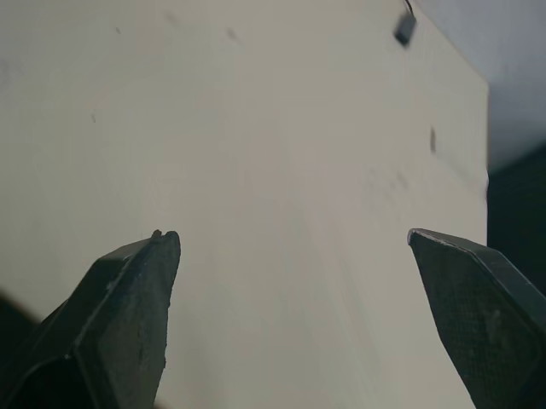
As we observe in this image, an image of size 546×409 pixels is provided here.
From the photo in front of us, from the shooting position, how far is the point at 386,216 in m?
0.322

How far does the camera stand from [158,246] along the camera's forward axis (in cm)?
8.5

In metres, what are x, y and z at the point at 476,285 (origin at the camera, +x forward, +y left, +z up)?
(0.069, -0.042, -0.018)

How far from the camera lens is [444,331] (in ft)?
0.272

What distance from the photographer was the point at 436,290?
0.283 feet

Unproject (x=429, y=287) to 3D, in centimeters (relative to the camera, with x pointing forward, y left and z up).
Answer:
(9.0, -4.1, -2.4)

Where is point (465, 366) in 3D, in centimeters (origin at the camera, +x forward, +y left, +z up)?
(7.4, -4.2, -3.7)

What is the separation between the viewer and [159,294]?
0.270 feet

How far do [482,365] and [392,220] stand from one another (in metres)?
0.266

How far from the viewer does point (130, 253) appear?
75mm

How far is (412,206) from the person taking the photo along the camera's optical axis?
36.0 cm

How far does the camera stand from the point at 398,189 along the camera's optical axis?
360mm

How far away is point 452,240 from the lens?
0.269 feet

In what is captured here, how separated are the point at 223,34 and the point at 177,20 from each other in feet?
0.142

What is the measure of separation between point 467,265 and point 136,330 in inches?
2.76

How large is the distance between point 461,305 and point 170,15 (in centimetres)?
29.1
